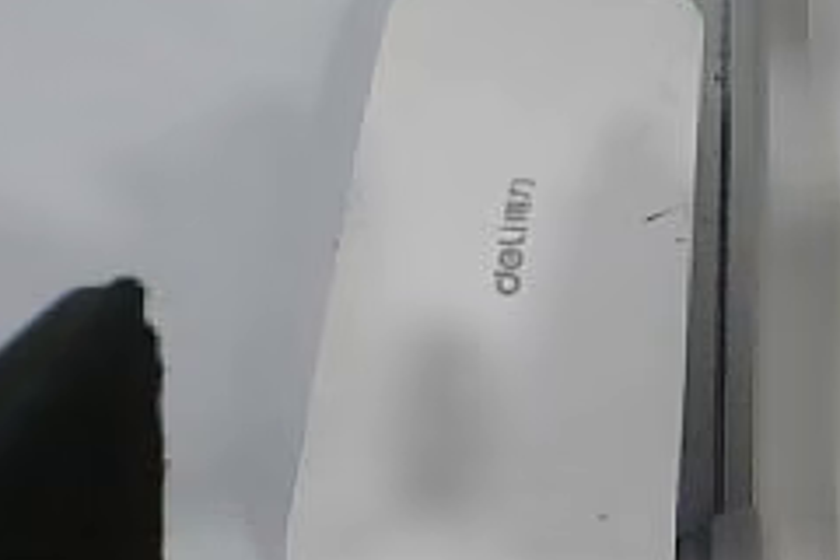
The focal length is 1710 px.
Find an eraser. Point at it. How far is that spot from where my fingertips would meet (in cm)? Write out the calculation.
Where the fingertips would meet: pixel (583, 390), depth ≈ 12.1 cm
Eraser: pixel (505, 316), depth ≈ 29.3 cm
Forward = object depth − fingertip depth = 29.3 − 12.1 = 17.2 cm
Right of the fingertips ≈ -1.5 cm
Down from the fingertips ≈ 2.3 cm
Total distance = √(forward² + right² + down²) = √(17.2² + (-1.5)² + 2.3²) = 17.4 cm
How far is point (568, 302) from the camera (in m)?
0.294
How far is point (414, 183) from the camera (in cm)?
31.1
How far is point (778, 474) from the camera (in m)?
0.316
